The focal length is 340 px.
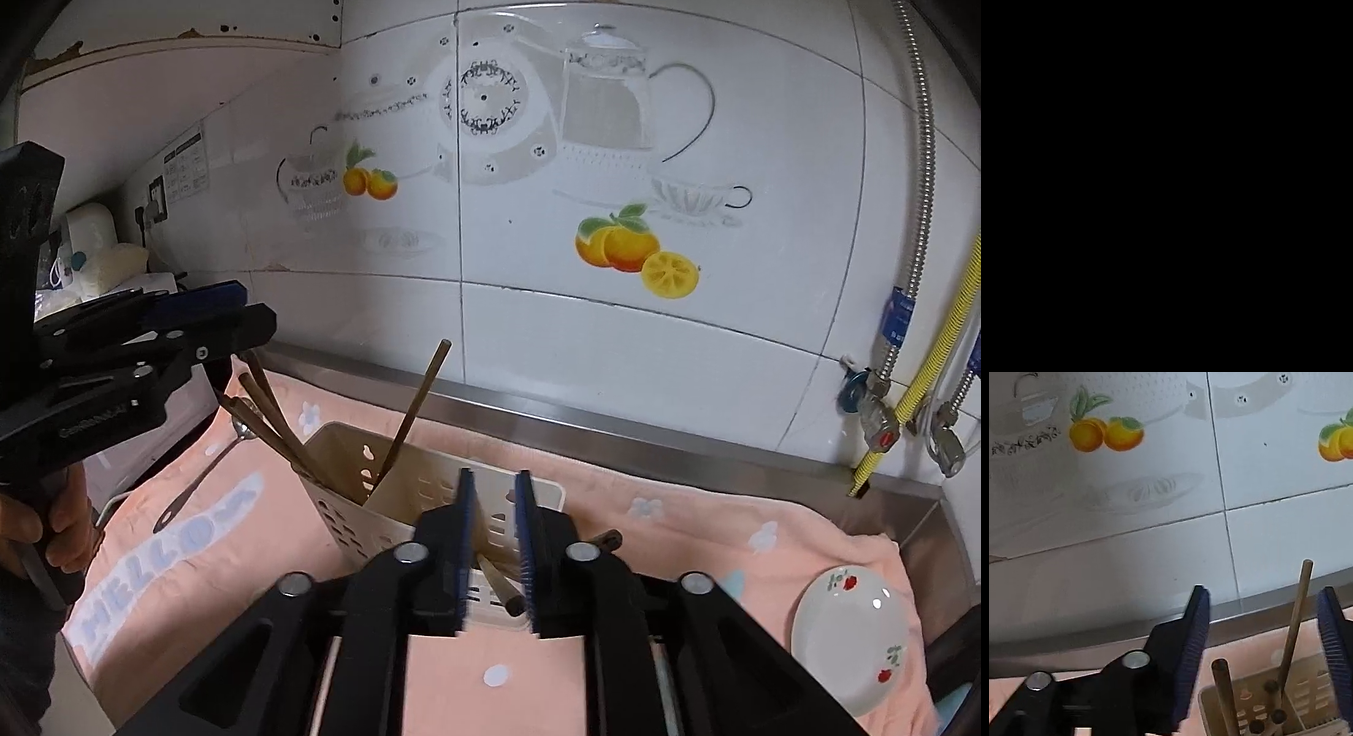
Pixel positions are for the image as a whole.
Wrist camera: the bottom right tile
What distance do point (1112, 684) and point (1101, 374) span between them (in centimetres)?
24.5

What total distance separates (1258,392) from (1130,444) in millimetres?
120

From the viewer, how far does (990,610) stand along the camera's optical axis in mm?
360

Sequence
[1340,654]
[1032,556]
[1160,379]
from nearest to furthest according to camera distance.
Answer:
[1340,654], [1160,379], [1032,556]

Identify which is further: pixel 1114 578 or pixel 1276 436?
pixel 1114 578

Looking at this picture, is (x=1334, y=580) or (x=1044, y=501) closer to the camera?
(x=1044, y=501)

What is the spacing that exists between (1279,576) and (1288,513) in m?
0.08

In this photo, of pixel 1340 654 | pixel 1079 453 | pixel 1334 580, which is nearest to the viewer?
pixel 1340 654

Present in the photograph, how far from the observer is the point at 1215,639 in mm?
361

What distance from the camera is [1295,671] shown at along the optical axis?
25.5cm

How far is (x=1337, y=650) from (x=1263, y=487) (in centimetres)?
23.7

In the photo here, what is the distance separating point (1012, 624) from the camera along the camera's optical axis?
372 millimetres

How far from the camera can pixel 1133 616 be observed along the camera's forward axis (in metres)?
0.37

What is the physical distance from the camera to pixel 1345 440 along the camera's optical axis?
0.28 meters

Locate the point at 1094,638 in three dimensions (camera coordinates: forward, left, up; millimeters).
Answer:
(366, 89, -94)

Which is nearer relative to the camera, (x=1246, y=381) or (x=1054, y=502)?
(x=1246, y=381)

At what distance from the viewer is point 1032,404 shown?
254 mm

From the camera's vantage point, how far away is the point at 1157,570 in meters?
0.34

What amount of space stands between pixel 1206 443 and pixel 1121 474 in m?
0.08

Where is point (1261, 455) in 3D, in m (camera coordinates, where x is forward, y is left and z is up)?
(0.289, -0.080, 0.090)

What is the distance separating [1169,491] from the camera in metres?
0.30

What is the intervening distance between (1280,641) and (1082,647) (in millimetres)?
223

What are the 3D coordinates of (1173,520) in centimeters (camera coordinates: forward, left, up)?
(31.7, -0.2, 3.1)
